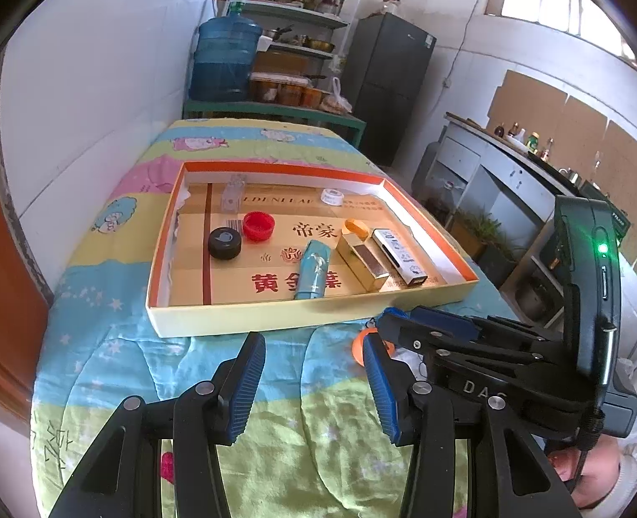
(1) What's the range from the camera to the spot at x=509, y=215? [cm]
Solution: approx. 123 cm
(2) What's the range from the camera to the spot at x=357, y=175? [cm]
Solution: approx. 37 cm
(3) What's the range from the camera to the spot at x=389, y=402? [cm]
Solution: approx. 7 cm
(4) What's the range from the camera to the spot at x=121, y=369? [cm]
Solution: approx. 12 cm
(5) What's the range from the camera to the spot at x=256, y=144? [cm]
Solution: approx. 48 cm
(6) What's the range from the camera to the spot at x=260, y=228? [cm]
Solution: approx. 25 cm
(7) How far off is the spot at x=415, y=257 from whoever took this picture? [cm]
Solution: approx. 30 cm
